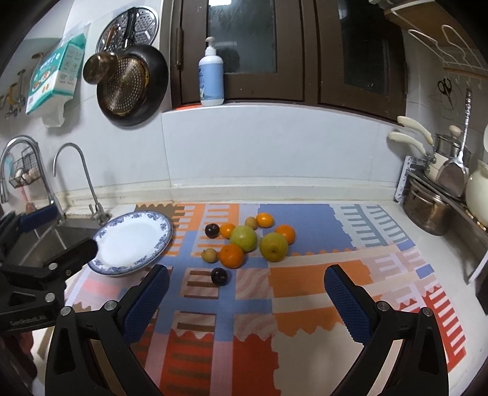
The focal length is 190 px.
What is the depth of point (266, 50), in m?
0.371
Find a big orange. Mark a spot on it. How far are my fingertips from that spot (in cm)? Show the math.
Where the fingertips would meet: at (248, 261), depth ≈ 12.9 cm
Big orange: at (231, 256), depth ≈ 29.3 cm
Ahead = object depth − fingertip depth = 29.3 − 12.9 = 16.4 cm
Right of the fingertips ≈ -2.6 cm
Down from the fingertips ≈ 3.8 cm
Total distance = √(ahead² + right² + down²) = √(16.4² + (-2.6)² + 3.8²) = 17.0 cm
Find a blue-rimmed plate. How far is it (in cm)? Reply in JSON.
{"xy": [134, 238], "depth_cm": 36.3}
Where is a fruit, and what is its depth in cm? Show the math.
Location: (273, 245)
Edges: (259, 247), (288, 247)
Span in the image = 288 − 259 = 29 px
True span ≈ 4.7 cm
Depth = focal length × true span ÷ span in the image = 190 × 4.7 ÷ 29 = 30.8 cm
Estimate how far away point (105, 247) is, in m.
0.328
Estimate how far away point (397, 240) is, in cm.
33.8
